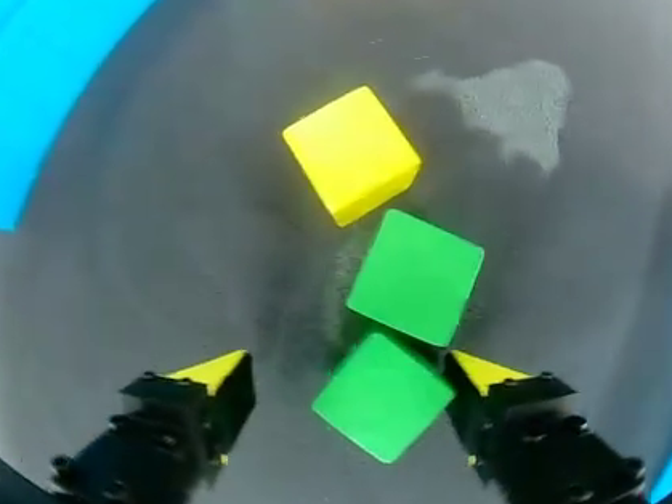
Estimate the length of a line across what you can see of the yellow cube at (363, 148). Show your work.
Actual span ~ 2.9 cm
Edge pixels: (310, 182), (398, 126)
Span in pixels = sqrt((398 - 310)**2 + (182 - 126)**2) = 104 px
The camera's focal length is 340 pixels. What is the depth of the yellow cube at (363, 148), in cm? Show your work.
Distance = focal length * actual span / span in pixels = 340 * 2.9 / 104 = 9.5 cm
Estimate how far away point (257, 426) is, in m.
0.110
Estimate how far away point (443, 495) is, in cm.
10.2
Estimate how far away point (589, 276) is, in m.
0.111
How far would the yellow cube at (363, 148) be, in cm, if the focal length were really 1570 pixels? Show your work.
Distance = focal length * actual span / span in pixels = 1570 * 2.9 / 104 = 43.8 cm
